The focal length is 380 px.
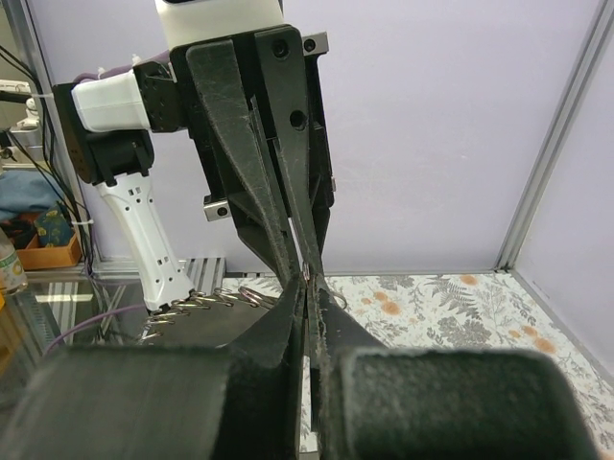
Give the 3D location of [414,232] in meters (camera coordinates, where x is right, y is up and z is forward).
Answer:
(0.257, 0.005, 0.925)

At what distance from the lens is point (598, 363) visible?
0.705 meters

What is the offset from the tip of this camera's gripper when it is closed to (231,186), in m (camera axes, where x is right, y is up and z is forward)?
(-0.041, 0.044, 0.049)

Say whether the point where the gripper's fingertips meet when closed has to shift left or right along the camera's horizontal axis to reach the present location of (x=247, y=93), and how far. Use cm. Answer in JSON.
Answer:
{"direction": "left", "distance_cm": 2.8}

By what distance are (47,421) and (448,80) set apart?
32.78 inches

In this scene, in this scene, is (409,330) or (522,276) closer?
(409,330)

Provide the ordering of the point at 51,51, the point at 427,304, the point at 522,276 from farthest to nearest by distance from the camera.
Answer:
the point at 522,276 > the point at 427,304 > the point at 51,51

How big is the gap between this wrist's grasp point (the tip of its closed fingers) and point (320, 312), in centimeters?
4.9

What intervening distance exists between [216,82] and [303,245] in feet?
0.271

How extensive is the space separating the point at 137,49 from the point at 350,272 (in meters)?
0.657

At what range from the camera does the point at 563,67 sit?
0.747m

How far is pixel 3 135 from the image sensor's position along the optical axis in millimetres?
672

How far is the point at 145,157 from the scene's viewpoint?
1.643ft

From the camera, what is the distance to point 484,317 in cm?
79.2

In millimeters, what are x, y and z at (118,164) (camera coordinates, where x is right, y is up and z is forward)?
(-247, 90, 480)

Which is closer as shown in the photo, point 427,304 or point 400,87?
point 400,87

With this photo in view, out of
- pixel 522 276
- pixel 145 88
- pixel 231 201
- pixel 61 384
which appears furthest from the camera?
pixel 522 276

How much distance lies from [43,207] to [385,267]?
862 mm

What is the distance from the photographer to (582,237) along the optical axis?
0.762 m

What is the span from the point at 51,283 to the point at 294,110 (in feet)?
2.760

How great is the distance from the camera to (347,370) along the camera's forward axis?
3.4 cm

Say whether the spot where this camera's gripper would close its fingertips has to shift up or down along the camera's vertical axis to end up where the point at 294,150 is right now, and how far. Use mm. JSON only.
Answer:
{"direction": "up", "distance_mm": 56}

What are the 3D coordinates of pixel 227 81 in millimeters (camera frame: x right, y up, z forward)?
(-37, 68, 167)

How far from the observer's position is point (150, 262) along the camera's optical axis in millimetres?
516

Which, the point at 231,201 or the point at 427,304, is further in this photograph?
the point at 427,304

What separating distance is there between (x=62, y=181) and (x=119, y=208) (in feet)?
1.170

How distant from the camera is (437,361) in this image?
33 millimetres
